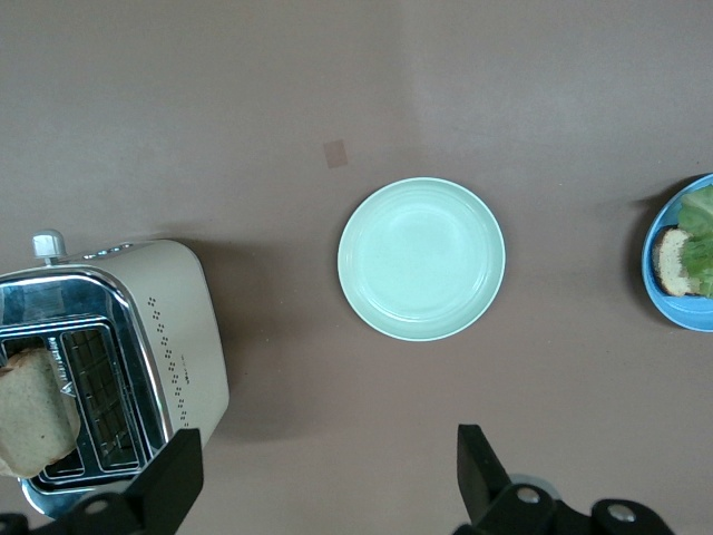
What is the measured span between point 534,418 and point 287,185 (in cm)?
44.9

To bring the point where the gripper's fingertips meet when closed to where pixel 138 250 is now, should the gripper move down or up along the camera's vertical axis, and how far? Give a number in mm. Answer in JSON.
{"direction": "up", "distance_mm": 85}

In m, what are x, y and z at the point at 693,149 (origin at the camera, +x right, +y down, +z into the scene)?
(0.394, -0.145, 0.505)

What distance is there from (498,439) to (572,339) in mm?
170

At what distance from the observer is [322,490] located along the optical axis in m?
0.613

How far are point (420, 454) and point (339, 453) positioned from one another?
11.3cm

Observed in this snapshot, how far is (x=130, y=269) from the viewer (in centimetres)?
39.3

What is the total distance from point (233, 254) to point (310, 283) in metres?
0.102

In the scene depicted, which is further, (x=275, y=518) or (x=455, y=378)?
(x=275, y=518)

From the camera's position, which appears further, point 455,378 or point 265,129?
point 455,378

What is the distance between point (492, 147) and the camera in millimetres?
506

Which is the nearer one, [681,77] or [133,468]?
[133,468]

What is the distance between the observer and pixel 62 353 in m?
0.372

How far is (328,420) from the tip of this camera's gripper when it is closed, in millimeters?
447

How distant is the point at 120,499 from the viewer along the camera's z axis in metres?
0.107

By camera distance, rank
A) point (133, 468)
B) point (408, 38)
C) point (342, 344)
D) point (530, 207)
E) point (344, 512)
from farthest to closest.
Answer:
point (344, 512), point (342, 344), point (530, 207), point (408, 38), point (133, 468)

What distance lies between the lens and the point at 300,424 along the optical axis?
1.932 ft

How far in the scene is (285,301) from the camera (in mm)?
550

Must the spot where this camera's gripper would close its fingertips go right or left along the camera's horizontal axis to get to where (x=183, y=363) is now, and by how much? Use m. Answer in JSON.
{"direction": "left", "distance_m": 0.166}

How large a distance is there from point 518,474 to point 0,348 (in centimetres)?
62.4

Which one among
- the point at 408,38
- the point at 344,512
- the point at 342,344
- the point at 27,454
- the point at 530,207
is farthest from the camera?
the point at 344,512

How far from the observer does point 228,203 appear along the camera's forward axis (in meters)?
0.522

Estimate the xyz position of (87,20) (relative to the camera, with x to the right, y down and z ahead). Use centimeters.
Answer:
(-30.4, -28.1, 47.7)

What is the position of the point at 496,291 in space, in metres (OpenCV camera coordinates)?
(0.166, 0.023, 0.524)

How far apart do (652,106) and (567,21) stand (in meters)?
0.139

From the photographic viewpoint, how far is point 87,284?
0.358 meters

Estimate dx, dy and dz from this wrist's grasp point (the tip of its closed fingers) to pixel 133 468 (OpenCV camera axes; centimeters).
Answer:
(-20.3, 12.2, 23.8)
